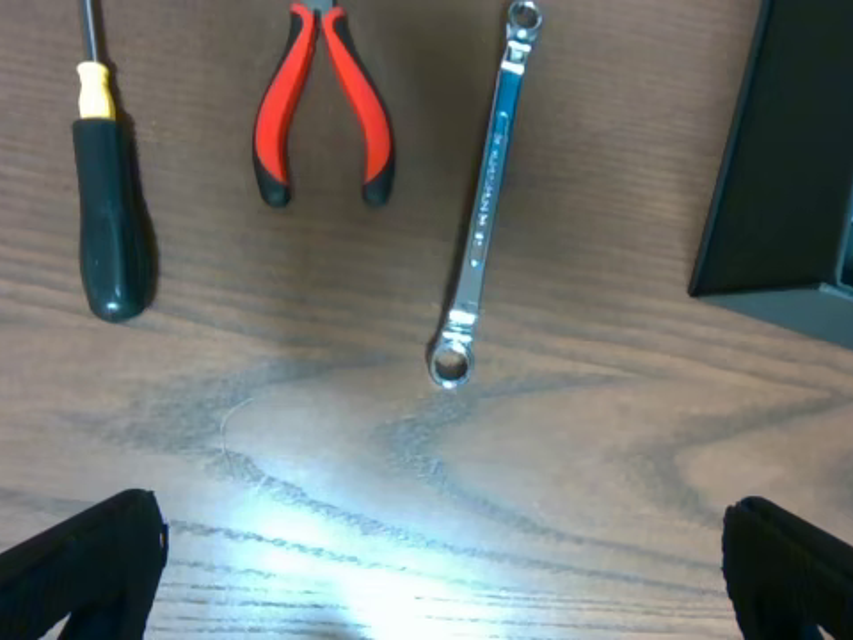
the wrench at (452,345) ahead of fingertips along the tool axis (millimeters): 138
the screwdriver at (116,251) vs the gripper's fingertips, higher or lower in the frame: higher
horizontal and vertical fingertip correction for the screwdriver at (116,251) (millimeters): left: 120; up: 3
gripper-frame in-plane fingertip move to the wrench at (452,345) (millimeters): right: 3; down: 41
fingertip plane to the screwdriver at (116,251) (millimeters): 128
